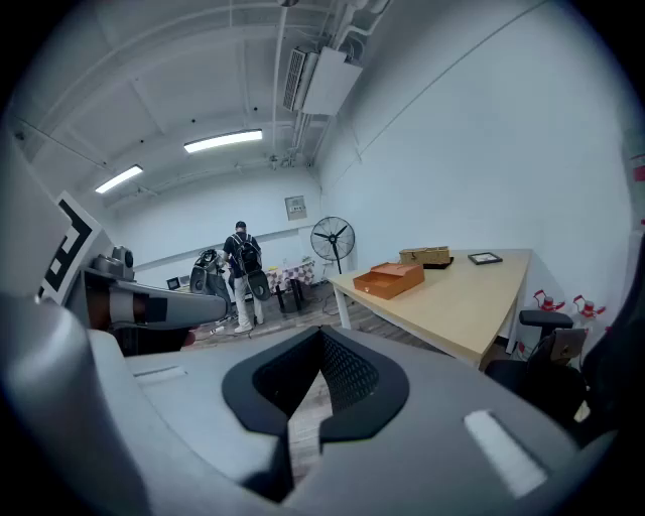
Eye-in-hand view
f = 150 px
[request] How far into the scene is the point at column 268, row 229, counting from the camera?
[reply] 323 centimetres
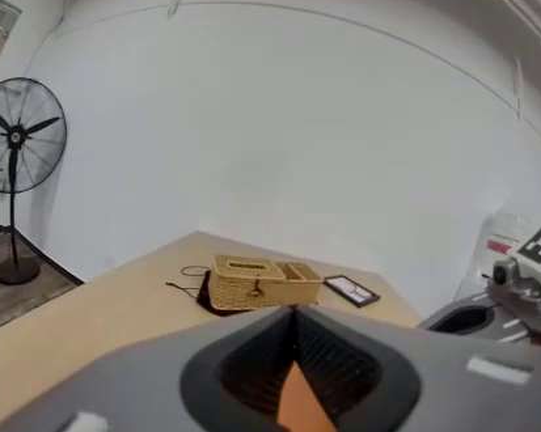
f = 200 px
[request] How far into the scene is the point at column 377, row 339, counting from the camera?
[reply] 6 centimetres
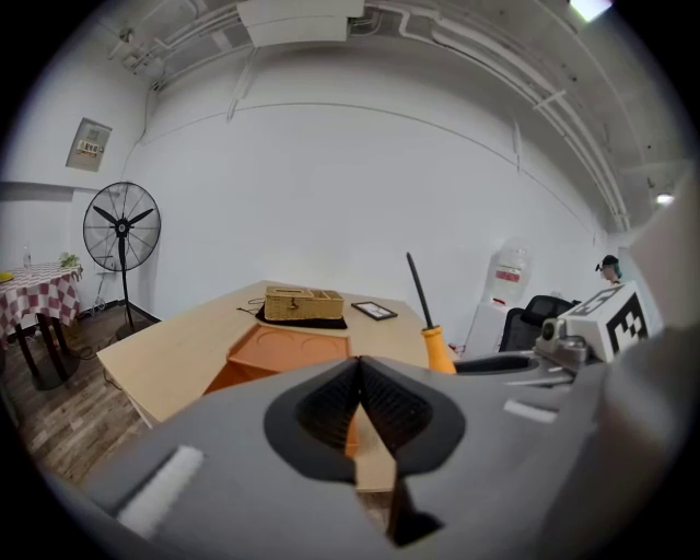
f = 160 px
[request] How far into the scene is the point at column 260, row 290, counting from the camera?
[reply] 85 centimetres
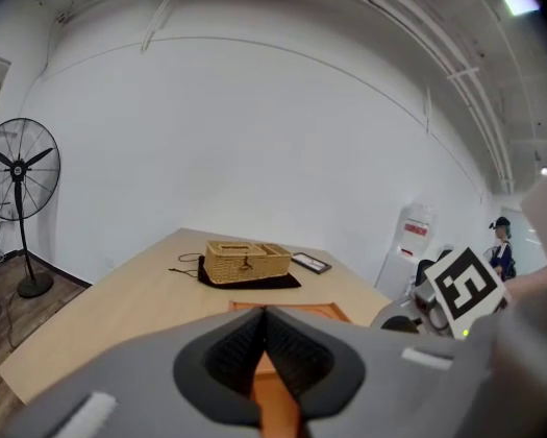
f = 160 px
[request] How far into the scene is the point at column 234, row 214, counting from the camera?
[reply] 93 centimetres
